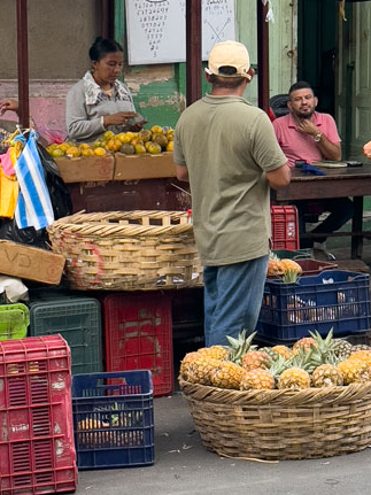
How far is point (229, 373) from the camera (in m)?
5.570
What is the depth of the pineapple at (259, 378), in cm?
553.5
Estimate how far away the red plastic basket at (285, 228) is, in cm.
790.6
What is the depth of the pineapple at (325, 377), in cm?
557.8
